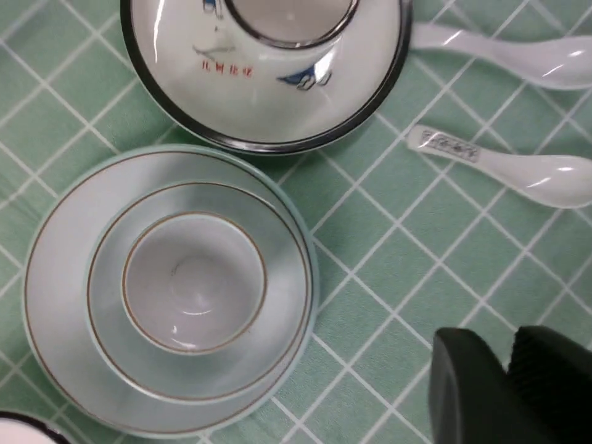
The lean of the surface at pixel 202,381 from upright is 40°.
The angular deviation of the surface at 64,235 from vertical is 74°.
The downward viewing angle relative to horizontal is 79°.
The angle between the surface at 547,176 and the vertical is 65°.
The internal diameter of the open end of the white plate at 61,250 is 16.3cm.
